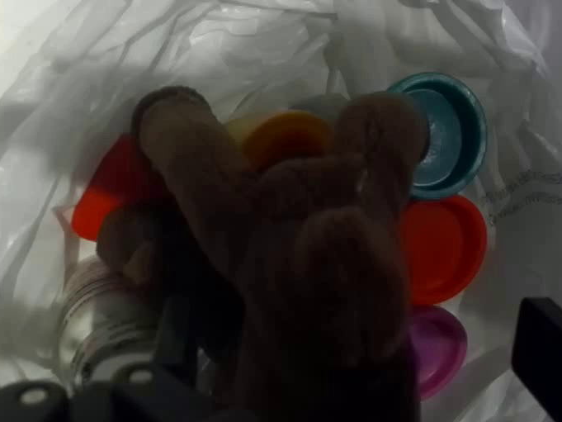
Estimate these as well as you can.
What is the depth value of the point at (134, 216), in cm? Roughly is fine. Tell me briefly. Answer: The camera sees the point at (134, 216) at a depth of 22 centimetres.
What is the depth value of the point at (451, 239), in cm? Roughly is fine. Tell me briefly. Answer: The camera sees the point at (451, 239) at a depth of 27 centimetres.
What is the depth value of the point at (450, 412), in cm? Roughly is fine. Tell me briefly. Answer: The camera sees the point at (450, 412) at a depth of 30 centimetres.
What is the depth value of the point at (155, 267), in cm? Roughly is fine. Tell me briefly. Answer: The camera sees the point at (155, 267) at a depth of 21 centimetres.
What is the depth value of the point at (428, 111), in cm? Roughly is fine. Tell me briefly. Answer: The camera sees the point at (428, 111) at a depth of 25 centimetres.
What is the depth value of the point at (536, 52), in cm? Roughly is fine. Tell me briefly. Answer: The camera sees the point at (536, 52) at a depth of 27 centimetres.
